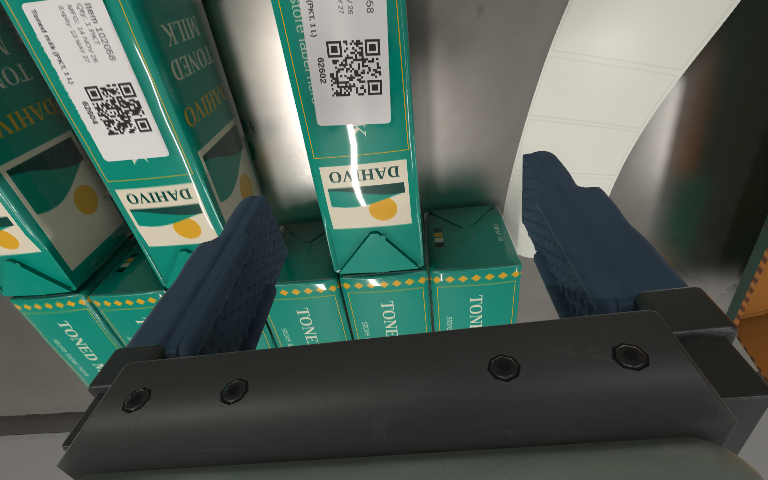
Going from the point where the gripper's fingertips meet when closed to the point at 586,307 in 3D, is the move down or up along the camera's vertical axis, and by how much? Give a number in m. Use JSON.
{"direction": "down", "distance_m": 0.029}

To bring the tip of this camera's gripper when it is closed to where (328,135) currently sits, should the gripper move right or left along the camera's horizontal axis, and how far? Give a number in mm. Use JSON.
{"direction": "left", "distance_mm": 33}

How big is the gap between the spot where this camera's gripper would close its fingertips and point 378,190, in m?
0.075

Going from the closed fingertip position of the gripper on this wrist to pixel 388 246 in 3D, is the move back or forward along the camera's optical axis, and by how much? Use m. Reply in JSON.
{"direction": "forward", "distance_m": 0.096}

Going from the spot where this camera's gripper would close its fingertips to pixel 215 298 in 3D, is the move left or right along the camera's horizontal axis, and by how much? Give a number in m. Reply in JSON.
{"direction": "left", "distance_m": 0.049}

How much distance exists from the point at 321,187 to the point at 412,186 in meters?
0.052

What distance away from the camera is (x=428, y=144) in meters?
0.293

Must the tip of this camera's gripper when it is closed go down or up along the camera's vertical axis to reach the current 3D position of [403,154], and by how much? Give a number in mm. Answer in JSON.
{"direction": "up", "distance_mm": 34}

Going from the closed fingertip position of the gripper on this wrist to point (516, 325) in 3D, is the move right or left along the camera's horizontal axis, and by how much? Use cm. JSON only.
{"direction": "right", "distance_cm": 1.8}

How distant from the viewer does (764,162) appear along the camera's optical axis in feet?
0.962

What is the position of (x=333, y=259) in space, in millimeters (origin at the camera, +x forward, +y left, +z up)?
(259, 33, -13)

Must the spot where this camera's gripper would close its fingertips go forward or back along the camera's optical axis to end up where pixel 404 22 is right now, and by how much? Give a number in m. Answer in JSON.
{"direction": "forward", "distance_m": 0.026}

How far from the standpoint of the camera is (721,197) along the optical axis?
31.1cm

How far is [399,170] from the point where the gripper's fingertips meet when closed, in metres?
0.072

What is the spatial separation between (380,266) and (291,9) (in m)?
0.150

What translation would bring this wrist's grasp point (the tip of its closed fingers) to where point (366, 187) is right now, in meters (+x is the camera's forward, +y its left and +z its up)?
(0.072, 0.014, 0.017)

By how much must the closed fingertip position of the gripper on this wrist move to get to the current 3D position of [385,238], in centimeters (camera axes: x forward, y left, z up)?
(9.2, 0.3, -1.2)

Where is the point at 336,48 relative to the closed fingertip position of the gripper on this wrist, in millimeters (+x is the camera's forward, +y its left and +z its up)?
(31, 26, 76)

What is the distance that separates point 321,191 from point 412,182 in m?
0.053

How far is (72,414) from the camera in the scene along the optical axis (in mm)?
2038
